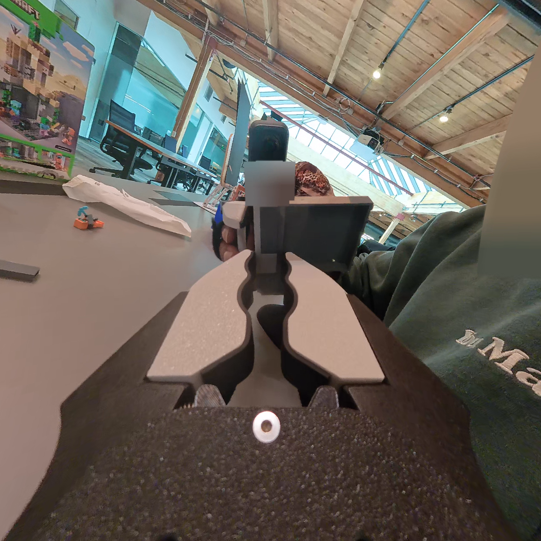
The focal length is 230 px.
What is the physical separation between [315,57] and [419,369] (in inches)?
216.91

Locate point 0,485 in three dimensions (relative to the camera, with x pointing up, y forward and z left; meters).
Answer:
(-0.104, 0.110, 0.131)

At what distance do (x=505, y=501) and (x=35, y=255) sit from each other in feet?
1.428

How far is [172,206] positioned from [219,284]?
85.1cm

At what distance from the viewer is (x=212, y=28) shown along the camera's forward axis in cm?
418.8

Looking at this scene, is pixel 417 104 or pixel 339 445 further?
pixel 417 104

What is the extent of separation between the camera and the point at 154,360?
66 millimetres

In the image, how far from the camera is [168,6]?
4062mm

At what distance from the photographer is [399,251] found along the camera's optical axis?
1.293 ft

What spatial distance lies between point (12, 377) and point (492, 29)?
380.9 cm

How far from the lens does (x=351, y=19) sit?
8.866 feet

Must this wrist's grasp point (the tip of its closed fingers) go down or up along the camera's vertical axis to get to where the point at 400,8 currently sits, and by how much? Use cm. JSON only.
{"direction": "up", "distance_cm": 296.3}

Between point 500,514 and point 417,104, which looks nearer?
point 500,514

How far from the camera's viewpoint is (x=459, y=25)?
244.0 cm

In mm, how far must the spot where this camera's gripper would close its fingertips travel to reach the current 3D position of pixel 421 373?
98

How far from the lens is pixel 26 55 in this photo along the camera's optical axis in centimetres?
36.0

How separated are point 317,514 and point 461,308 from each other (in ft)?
0.834

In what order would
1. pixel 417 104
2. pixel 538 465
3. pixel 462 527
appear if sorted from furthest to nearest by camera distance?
pixel 417 104
pixel 538 465
pixel 462 527

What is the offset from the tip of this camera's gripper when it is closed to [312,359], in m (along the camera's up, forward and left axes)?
(-0.036, -0.076, -0.014)

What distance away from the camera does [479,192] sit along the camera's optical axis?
4649mm

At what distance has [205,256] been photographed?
20.54 inches

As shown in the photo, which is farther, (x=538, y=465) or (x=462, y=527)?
(x=538, y=465)

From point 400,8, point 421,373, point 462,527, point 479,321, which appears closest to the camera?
point 462,527

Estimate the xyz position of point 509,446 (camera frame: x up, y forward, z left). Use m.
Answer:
(-0.100, 0.129, -0.136)

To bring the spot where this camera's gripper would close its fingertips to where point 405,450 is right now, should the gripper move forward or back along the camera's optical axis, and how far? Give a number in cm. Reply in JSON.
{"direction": "back", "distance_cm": 9.8}

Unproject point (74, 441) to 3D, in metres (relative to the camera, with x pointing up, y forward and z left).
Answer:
(-0.037, 0.049, 0.042)

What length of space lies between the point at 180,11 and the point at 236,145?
5258mm
